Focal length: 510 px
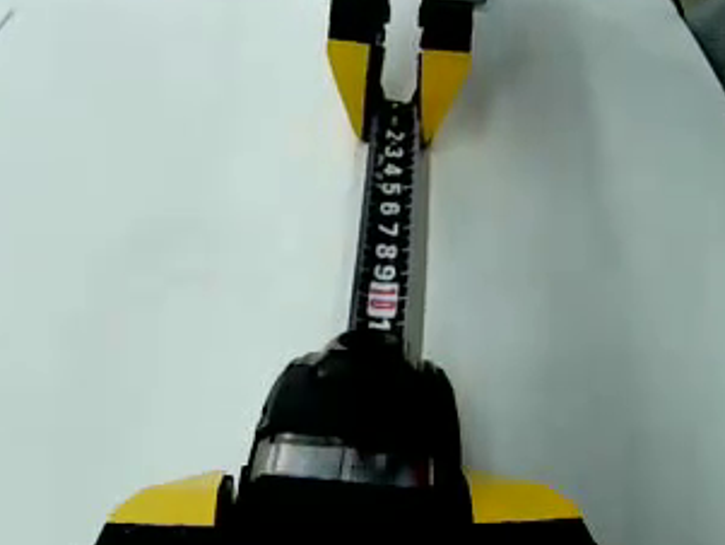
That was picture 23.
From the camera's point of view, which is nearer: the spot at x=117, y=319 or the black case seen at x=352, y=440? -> I'd say the black case seen at x=352, y=440.
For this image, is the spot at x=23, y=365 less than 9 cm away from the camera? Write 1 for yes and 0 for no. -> 0
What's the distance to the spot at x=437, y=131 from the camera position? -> Looks like 22.4 cm.
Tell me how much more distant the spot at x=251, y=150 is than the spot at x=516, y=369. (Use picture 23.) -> It's 5.8 cm farther away.
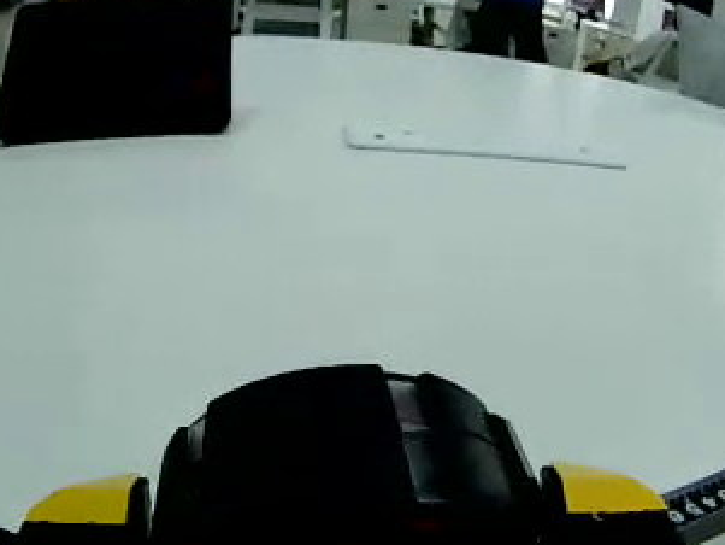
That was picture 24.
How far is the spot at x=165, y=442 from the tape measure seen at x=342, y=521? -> The distance is about 12.0 cm.
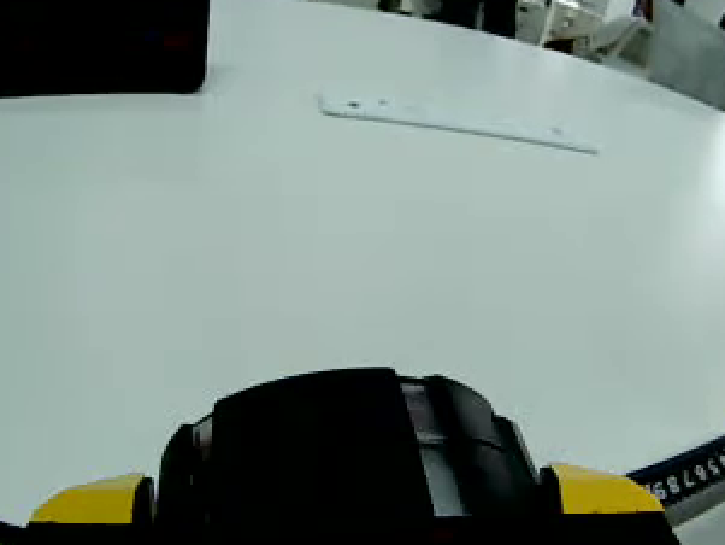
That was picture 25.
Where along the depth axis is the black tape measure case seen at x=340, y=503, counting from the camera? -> Somewhere near 7.0 cm.
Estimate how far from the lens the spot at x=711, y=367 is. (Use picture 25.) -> That's 24.4 cm.
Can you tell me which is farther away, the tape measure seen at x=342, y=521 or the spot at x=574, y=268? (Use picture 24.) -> I'd go with the spot at x=574, y=268.
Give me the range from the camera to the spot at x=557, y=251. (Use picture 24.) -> 31.2 cm or so.
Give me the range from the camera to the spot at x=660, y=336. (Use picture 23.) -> It's 18.7 cm away.
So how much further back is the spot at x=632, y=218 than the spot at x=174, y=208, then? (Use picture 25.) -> 11.0 cm farther.
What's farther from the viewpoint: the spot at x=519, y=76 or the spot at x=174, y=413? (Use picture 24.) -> The spot at x=519, y=76.
